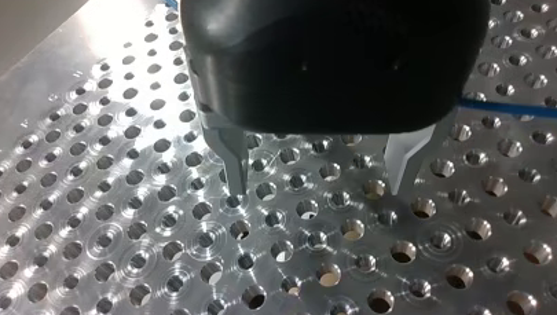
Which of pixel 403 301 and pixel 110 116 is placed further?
pixel 110 116

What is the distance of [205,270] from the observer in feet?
0.534

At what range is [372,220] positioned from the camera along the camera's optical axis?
0.160m

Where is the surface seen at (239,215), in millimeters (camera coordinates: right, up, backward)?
(-16, -24, -173)

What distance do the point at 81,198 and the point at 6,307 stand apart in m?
0.052

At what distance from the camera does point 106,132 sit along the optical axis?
0.215m

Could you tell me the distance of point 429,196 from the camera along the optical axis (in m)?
0.162

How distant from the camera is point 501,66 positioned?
192 mm

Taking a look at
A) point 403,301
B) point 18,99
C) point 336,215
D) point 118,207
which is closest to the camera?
point 403,301

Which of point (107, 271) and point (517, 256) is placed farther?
point (107, 271)

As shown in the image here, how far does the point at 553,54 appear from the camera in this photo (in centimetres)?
19.2

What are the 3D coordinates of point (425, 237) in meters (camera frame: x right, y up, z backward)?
(0.054, -0.029, -0.153)

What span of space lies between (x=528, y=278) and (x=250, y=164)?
114mm

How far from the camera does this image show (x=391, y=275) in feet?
0.482

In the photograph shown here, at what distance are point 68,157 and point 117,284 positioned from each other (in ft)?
0.257

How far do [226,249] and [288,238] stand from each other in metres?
0.025

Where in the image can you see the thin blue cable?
[516, 109]

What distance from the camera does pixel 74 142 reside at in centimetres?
21.5
